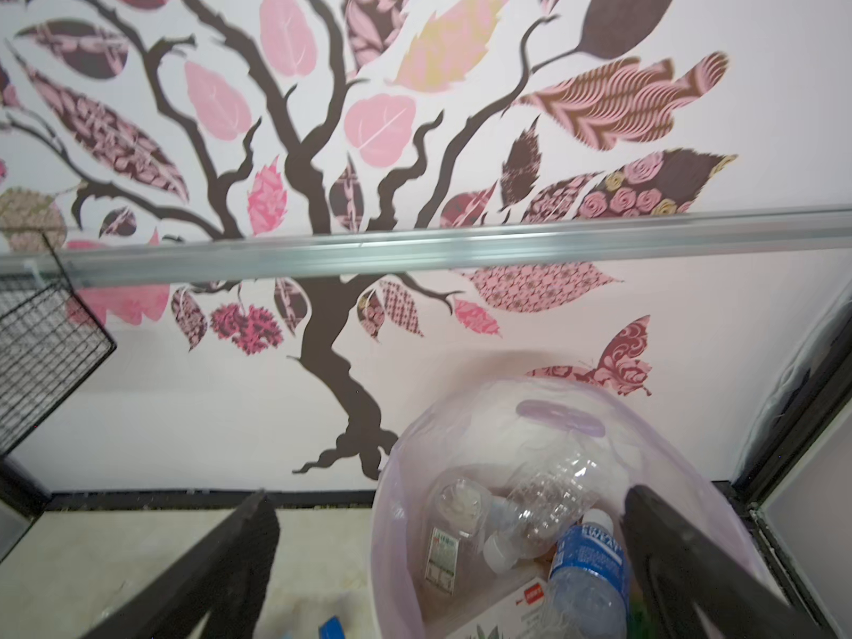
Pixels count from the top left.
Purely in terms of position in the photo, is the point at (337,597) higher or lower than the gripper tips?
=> lower
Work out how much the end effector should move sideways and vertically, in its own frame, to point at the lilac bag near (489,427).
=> 40 millimeters to the right; 195 millimeters down
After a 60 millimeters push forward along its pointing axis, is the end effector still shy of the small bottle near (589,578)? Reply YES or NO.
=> YES
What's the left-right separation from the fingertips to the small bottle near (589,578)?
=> 118 millimeters to the right
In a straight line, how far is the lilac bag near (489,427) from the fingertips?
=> 305 millimeters
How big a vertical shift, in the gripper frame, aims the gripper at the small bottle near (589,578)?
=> 244 millimeters down
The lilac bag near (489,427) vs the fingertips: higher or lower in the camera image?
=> higher
